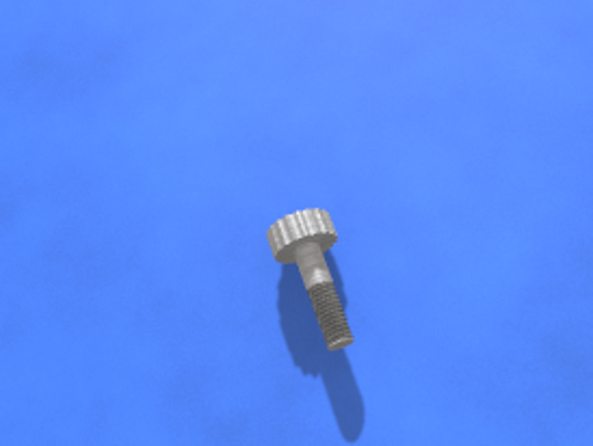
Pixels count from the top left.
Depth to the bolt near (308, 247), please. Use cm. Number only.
21.8
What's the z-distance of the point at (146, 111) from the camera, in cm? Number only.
26.1
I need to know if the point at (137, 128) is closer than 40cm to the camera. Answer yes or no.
yes
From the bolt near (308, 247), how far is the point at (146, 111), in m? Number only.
0.083
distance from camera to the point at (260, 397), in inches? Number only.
8.7
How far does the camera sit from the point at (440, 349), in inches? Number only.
8.5
